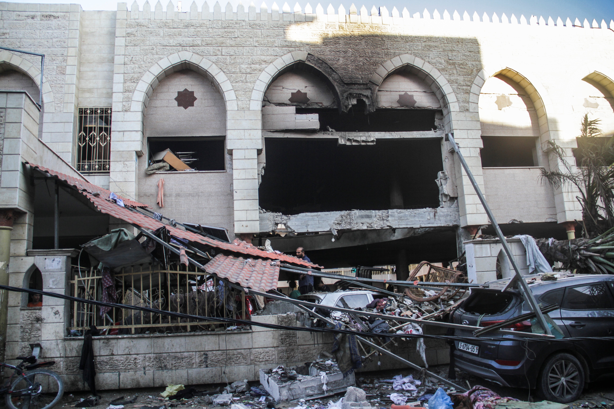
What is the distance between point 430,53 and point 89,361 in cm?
1187

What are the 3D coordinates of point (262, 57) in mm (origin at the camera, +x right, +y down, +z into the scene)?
(-1308, -4292, 11844)

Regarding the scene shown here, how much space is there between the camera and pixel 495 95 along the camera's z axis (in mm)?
13047

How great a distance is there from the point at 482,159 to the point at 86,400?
48.8 feet

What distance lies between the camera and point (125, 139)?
11047 millimetres

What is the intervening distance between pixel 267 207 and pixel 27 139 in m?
12.3

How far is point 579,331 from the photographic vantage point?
547cm

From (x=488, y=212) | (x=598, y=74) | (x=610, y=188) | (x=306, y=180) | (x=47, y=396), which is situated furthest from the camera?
(x=306, y=180)

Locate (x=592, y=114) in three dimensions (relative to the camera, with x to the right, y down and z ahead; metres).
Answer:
(9.27, -2.93, 13.20)

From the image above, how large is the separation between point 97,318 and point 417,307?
586cm

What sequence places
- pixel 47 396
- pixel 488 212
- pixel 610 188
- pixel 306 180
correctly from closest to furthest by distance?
1. pixel 488 212
2. pixel 47 396
3. pixel 610 188
4. pixel 306 180

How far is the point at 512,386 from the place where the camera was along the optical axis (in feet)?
17.4

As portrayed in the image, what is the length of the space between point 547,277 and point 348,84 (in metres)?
7.88

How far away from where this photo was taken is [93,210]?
897cm

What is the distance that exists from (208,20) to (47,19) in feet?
14.5

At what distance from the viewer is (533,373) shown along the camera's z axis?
17.2 ft

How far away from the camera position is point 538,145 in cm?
1309

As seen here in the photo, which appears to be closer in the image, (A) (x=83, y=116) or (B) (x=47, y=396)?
(B) (x=47, y=396)

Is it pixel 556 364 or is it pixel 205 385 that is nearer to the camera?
pixel 556 364

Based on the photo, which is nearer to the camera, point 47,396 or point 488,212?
point 488,212

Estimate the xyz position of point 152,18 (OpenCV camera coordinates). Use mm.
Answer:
(-4470, -5355, 11742)

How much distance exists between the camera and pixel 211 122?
11773 mm

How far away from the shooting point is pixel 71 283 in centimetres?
692
